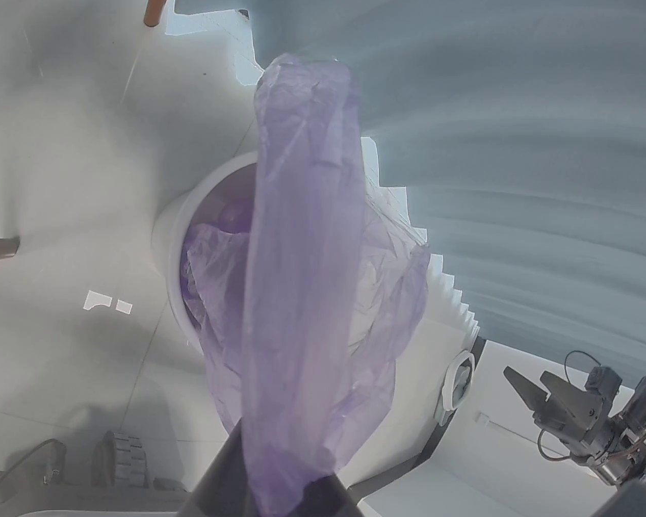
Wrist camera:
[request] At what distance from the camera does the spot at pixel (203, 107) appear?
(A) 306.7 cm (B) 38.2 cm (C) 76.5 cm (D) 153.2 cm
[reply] B
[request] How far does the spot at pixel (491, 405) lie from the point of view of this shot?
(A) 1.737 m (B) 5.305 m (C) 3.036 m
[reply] A
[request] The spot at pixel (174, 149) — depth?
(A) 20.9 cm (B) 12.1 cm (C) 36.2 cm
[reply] C
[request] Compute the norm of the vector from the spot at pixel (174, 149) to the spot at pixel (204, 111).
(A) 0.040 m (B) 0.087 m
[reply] B
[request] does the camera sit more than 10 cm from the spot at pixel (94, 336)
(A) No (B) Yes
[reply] B
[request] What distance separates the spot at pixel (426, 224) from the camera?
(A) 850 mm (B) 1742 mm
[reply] A
